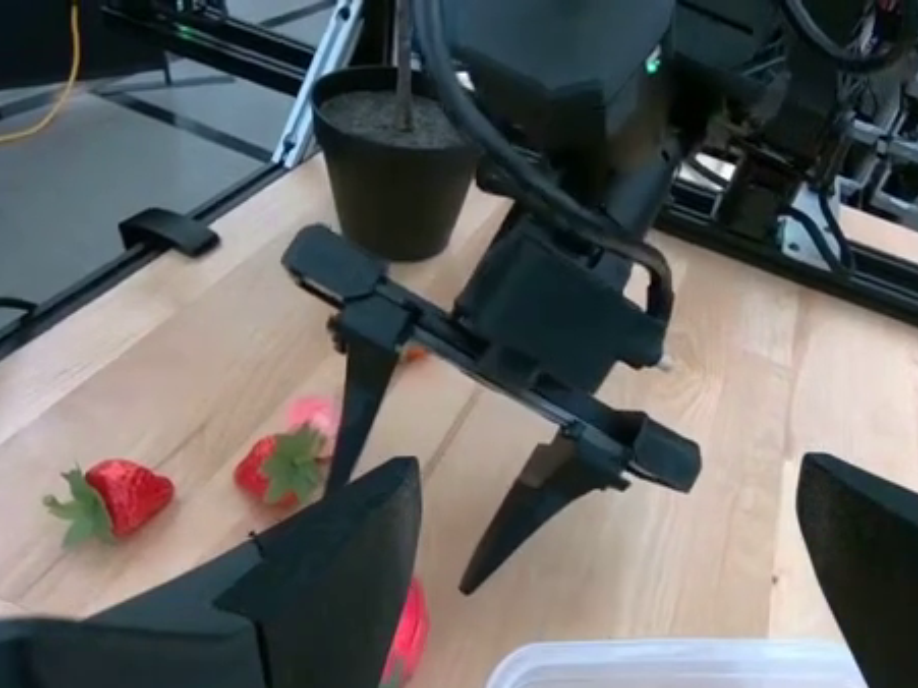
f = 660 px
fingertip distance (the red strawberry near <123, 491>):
10.0 inches
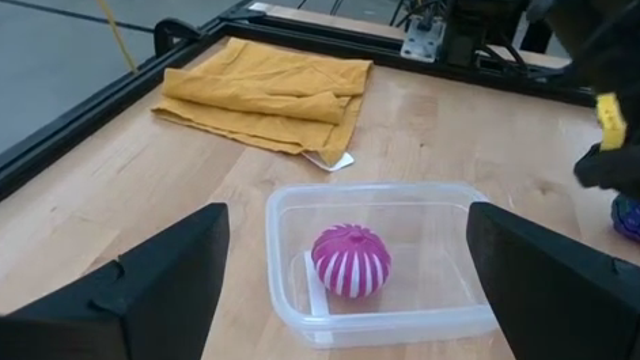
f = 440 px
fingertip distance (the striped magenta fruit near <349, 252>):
8.0 inches
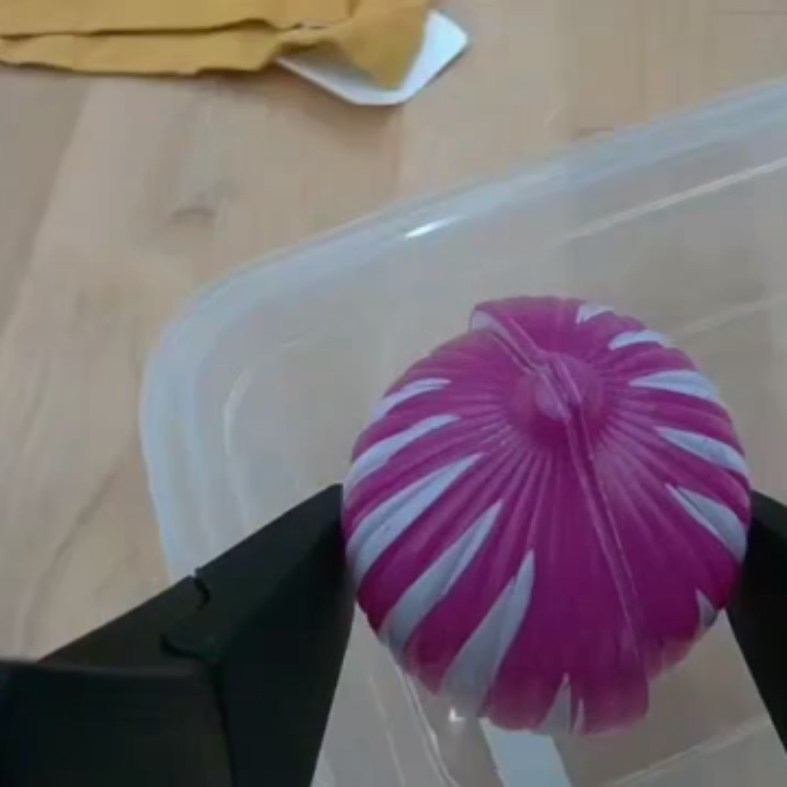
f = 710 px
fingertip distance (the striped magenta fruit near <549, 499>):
1.2 inches
